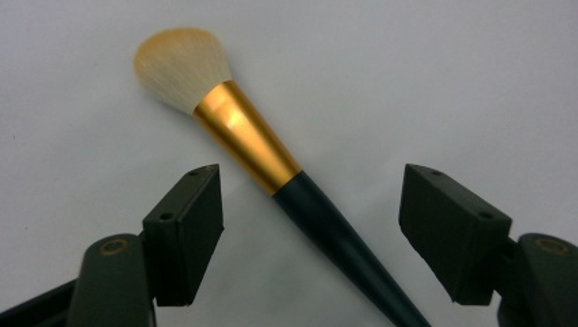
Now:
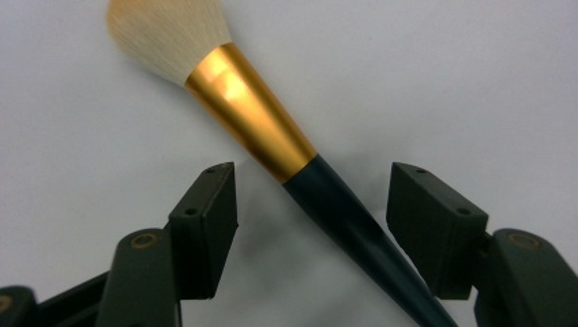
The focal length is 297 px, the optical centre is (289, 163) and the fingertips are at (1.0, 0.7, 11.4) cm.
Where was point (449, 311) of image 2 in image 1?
[435, 322]
